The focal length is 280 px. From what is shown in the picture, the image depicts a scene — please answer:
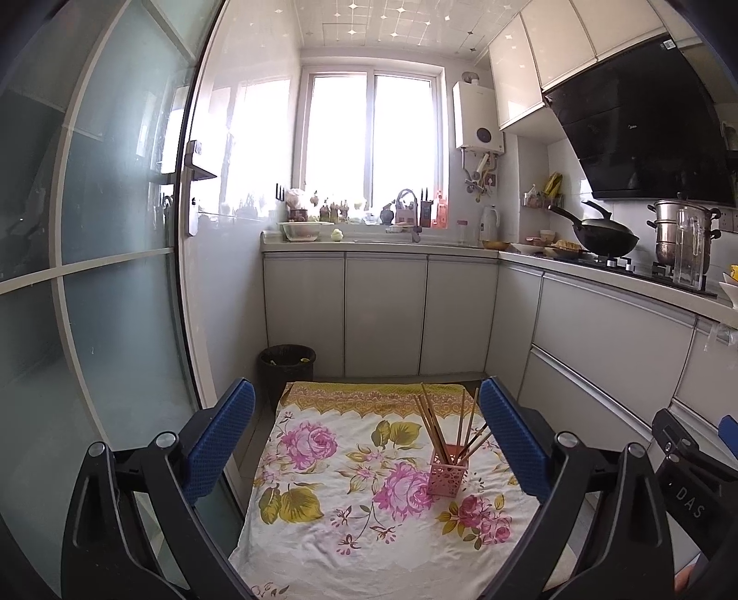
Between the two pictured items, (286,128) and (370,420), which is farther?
(286,128)

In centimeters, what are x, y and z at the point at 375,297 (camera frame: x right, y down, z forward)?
(2.9, -2.4, 139.4)

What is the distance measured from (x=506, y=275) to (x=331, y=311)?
0.907 m

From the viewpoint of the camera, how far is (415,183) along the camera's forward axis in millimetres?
1924

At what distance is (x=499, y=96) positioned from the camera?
4.431 ft

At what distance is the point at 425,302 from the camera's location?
142.4 cm

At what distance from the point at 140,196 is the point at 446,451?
27.53 inches

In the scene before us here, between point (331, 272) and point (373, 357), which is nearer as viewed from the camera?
point (331, 272)

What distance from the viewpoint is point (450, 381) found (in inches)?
61.18

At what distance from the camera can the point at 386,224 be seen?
187.4cm

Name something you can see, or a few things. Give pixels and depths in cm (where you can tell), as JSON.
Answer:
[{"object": "wooden chopsticks", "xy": [437, 438], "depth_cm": 53.2}, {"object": "bright window", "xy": [374, 143]}, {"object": "dark bin", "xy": [287, 365]}, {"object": "floral-cloth bench", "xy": [323, 545]}]

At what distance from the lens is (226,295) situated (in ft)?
2.858

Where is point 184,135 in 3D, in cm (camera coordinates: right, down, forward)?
(-31.8, -28.6, 35.1)

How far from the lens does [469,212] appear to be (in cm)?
185.1

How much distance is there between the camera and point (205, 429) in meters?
0.076

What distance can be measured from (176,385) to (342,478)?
0.400 metres

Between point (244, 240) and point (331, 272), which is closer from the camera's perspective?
point (244, 240)

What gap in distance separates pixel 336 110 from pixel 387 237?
1084 mm
